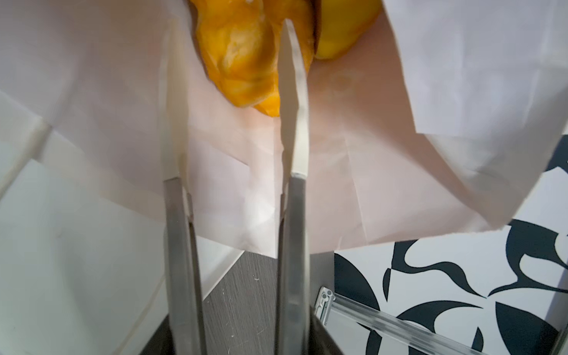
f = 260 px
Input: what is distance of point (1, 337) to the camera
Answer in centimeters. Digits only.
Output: 11.7
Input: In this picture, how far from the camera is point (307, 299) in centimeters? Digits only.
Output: 7.6
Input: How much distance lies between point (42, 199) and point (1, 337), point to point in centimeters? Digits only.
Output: 7.4
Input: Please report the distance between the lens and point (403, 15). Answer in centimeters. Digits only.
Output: 8.7
